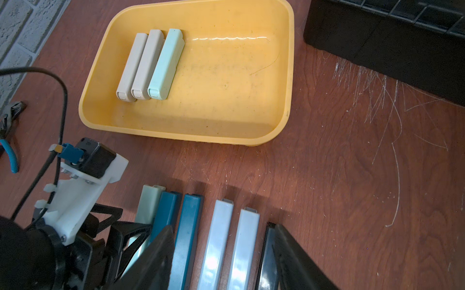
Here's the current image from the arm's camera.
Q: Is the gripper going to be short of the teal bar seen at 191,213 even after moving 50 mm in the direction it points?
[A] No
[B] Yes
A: B
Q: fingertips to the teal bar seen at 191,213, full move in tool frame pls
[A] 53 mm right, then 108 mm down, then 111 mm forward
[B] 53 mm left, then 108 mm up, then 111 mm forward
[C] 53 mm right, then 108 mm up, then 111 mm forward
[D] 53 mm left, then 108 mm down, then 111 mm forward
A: D
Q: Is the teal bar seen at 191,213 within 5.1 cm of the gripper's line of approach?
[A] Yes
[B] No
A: B
